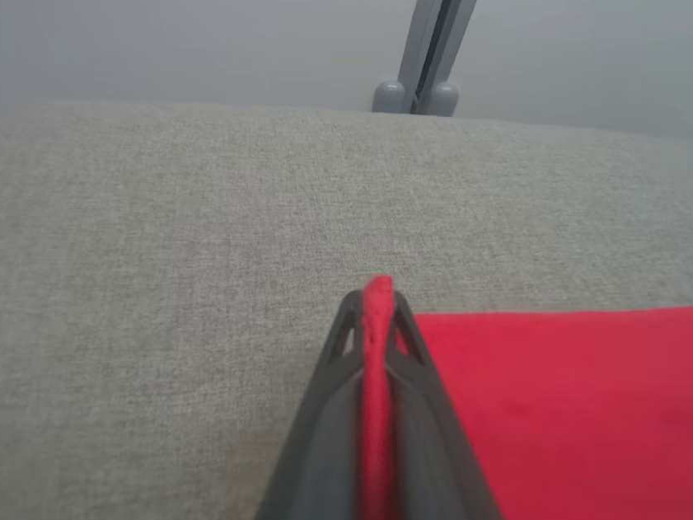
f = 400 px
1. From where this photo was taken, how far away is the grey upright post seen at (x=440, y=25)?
0.487 metres
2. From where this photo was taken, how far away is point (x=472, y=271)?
0.171 metres
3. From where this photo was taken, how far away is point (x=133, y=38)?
0.453 metres
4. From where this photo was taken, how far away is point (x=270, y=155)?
0.213 metres
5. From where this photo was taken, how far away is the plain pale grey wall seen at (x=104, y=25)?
0.439 metres
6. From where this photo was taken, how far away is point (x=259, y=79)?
0.503 metres
